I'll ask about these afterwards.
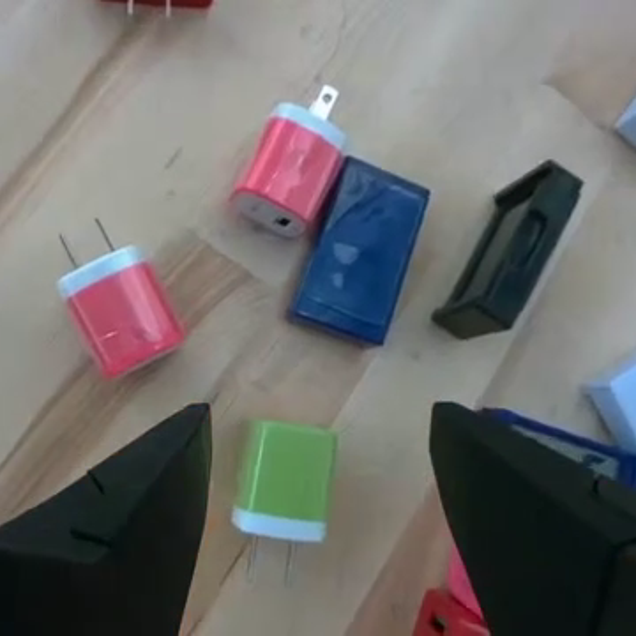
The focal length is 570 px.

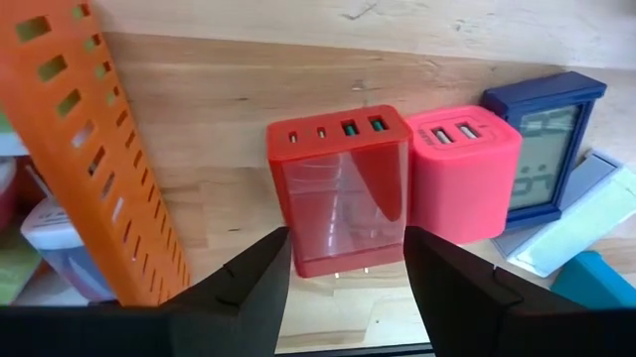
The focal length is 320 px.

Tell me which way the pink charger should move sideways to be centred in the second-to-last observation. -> right
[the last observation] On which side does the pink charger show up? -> right
